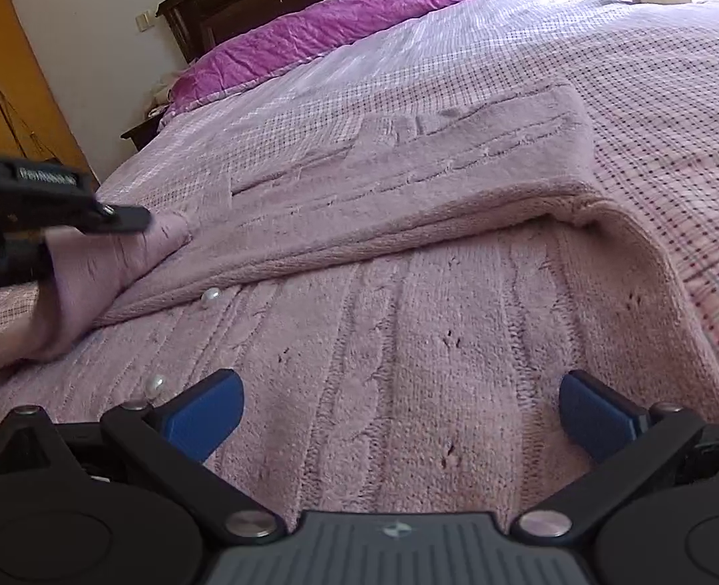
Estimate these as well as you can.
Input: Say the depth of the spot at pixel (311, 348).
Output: 20 cm
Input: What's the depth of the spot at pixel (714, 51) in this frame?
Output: 29 cm
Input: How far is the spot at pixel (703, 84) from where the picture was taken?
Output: 26 cm
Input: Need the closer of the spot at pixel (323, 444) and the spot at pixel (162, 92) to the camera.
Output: the spot at pixel (323, 444)
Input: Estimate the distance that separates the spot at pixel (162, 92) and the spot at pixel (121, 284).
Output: 208 cm
